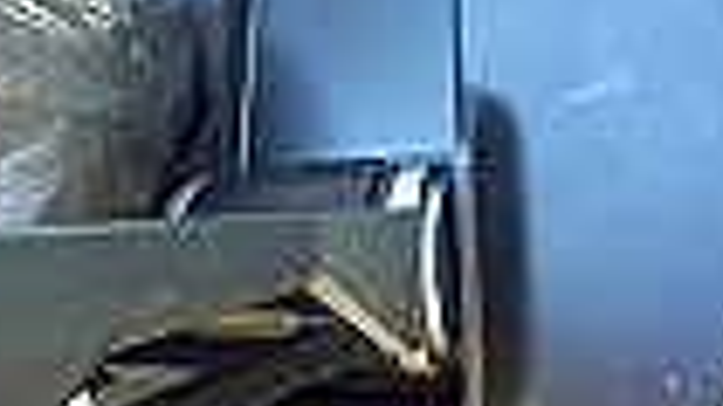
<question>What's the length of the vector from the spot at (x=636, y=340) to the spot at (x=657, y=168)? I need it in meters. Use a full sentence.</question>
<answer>In the real scene, the spot at (x=636, y=340) and the spot at (x=657, y=168) are separated by 0.102 meters, point to point.</answer>
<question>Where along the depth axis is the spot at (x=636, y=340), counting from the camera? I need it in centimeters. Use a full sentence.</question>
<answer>The camera sees the spot at (x=636, y=340) at a depth of 36.3 centimeters.</answer>
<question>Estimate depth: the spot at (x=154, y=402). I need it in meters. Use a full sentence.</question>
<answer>The z-distance from the camera to the spot at (x=154, y=402) is 0.194 meters.</answer>
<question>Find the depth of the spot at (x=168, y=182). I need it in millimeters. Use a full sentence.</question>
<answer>The estimated depth of the spot at (x=168, y=182) from the camera is 442 millimeters.</answer>
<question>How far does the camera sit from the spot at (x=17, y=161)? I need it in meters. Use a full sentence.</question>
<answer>The camera sees the spot at (x=17, y=161) at a depth of 0.317 meters.</answer>
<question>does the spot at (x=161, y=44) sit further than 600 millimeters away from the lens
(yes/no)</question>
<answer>no</answer>
